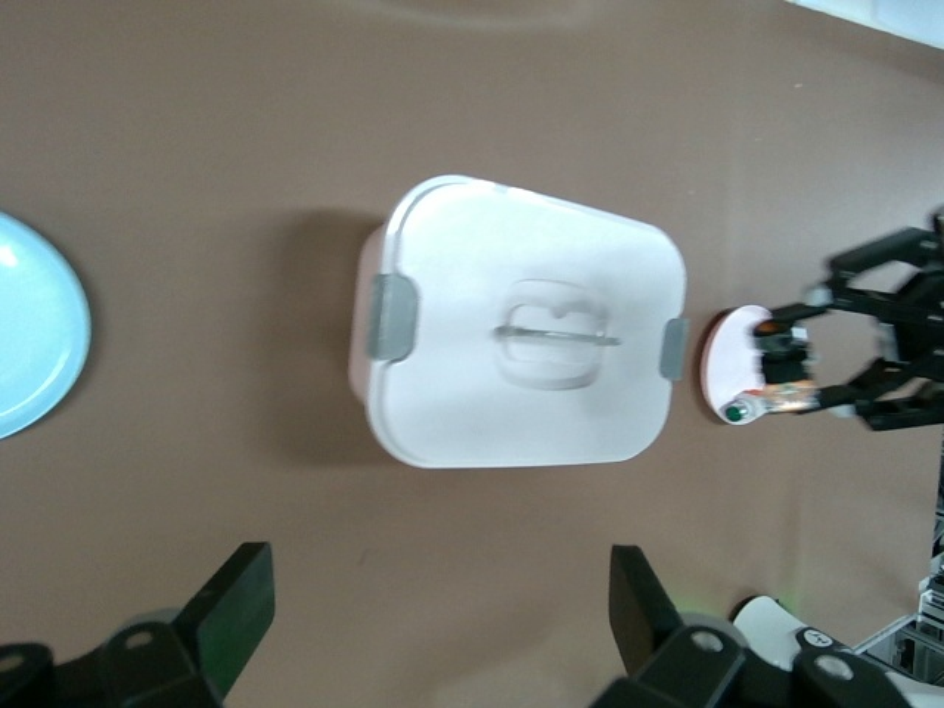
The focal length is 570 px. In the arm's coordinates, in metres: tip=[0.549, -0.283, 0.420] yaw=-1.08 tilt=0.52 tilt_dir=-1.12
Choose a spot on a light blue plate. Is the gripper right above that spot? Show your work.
Light blue plate: at (44, 306)
Where the gripper would land: (241, 390)
Error right in the image ≈ -0.142 m
Error up in the image ≈ 0.083 m
Image right, in the arm's axes = (cos(yaw), sin(yaw)) = (cos(-1.08), sin(-1.08)) = (0.471, -0.882)
Image up, in the arm's axes = (-sin(yaw), cos(yaw)) = (0.882, 0.471)
Move = error right × image right + error up × image up = -0.142 × (0.471, -0.882) + 0.083 × (0.882, 0.471) = (0.006, 0.164) m
New position = tip + move = (0.549, -0.283) + (0.006, 0.164) = (0.555, -0.119) m
Length of the move = √(0.006² + 0.164²) = 0.164 m
Lined up (within 0.02 m)? 0.164 ≥ 0.02, so no
